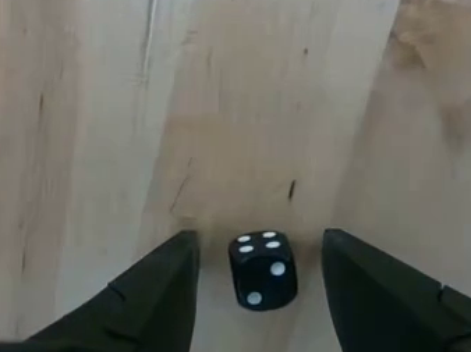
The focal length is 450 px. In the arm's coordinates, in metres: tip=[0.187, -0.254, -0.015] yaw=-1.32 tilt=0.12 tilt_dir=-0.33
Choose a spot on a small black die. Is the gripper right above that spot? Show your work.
Small black die: pixel (261, 273)
Spot straight below the gripper: (264, 245)
Error right in the picture ≈ -0.001 m
Error up in the picture ≈ -0.005 m
Picture right, in the arm's axes = (cos(yaw), sin(yaw)) = (cos(-1.32), sin(-1.32)) = (0.248, -0.969)
Picture up, in the arm's axes = (-sin(yaw), cos(yaw)) = (0.969, 0.248)
Move = error right × picture right + error up × picture up = -0.001 × (0.248, -0.969) + (-0.005) × (0.969, 0.248) = (-0.005, 0.000) m
New position = tip + move = (0.187, -0.254) + (-0.005, 0.000) = (0.182, -0.254) m
Distance to move = √((-0.005)² + 0.000²) = 0.005 m
Lined up (within 0.02 m)? 0.005 < 0.02, so yes
